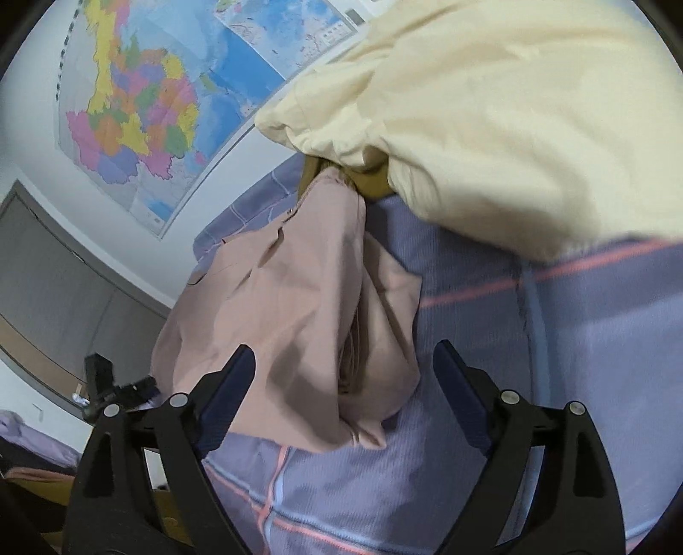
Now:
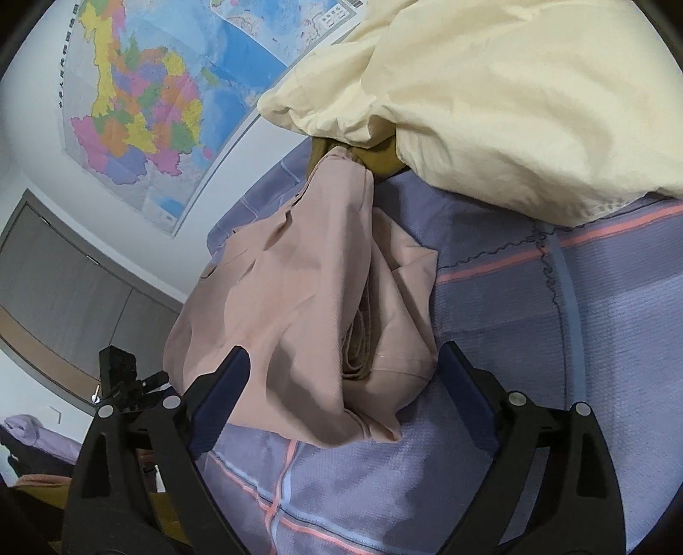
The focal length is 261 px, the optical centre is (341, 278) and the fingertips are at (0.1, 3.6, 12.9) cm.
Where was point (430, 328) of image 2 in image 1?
[412, 349]
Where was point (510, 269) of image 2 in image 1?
[487, 297]
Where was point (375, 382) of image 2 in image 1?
[364, 395]
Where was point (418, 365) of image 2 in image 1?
[402, 381]
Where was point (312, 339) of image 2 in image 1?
[308, 354]
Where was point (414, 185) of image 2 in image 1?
[402, 210]
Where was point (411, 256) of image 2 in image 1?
[397, 281]
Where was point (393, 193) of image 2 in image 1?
[382, 217]
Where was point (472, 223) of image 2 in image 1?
[455, 253]
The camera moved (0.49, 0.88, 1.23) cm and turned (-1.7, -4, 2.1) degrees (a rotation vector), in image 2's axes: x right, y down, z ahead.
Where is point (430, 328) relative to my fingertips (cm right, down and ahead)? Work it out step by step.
Match in image 1: (412, 349)
Lens distortion: too large to triangulate
Depth ≈ 13.4 cm
Right of the camera ≈ 4.8 cm
Down from the camera ≈ 2.7 cm
Offset = (right, down, depth) - fingertips = (4.8, 2.7, 13.4) - (0.1, 3.6, 12.9) = (4.7, -0.9, 0.5) cm
Would closing now pinch that exact spot? maybe
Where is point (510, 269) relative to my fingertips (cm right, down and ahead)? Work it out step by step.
Match in image 1: (487, 297)
Lens distortion: too large to triangulate
Depth ≈ 11.9 cm
Right of the camera ≈ 9.1 cm
Down from the camera ≈ -0.5 cm
Offset = (right, down, depth) - fingertips = (9.1, -0.5, 11.9) - (0.1, 3.6, 12.9) = (9.0, -4.1, -1.0) cm
Would closing now pinch that exact spot? no
